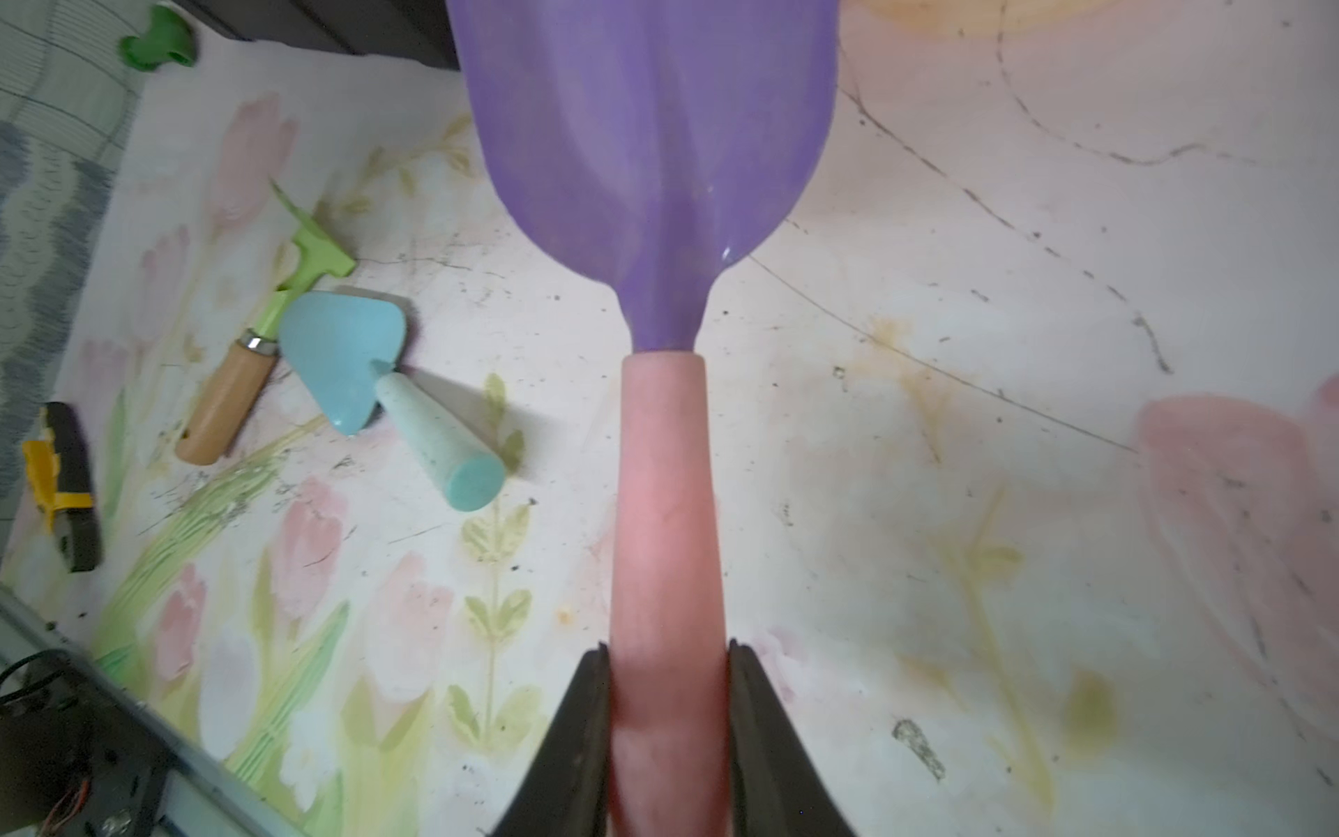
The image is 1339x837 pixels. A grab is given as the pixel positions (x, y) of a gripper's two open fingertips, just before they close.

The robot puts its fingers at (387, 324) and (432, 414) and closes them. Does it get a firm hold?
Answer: No

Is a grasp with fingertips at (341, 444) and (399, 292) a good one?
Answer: Yes

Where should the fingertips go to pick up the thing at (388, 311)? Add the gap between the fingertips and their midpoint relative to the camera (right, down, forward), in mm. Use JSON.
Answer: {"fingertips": [[390, 430], [427, 304]], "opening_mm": 66, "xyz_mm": [-138, -21, 254]}

